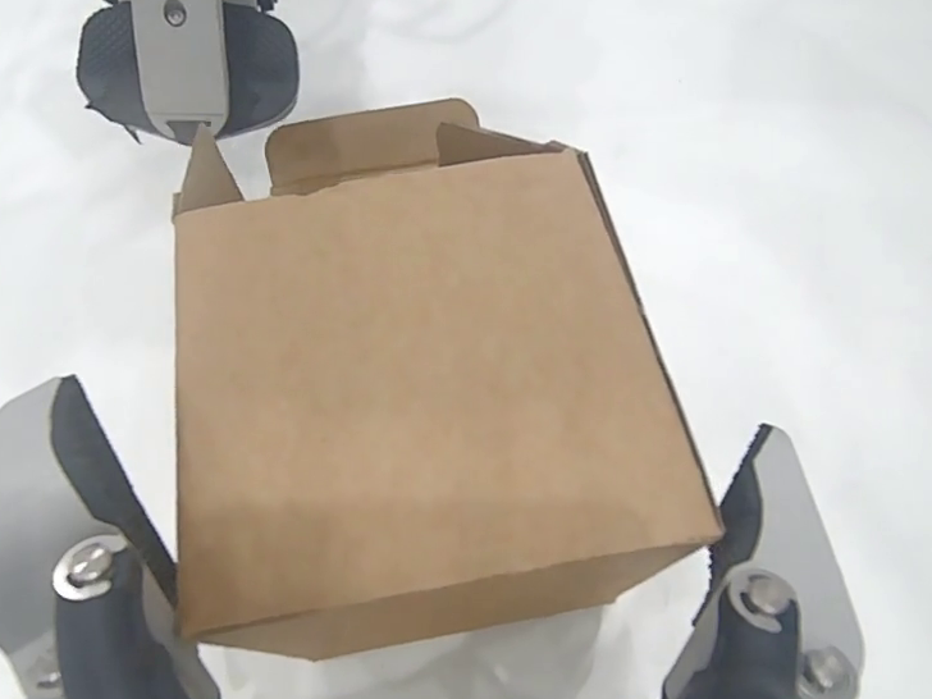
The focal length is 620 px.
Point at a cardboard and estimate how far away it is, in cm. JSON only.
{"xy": [429, 423], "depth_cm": 9.8}
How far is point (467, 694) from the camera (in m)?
0.152
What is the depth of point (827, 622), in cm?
8.5
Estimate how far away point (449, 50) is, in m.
0.257
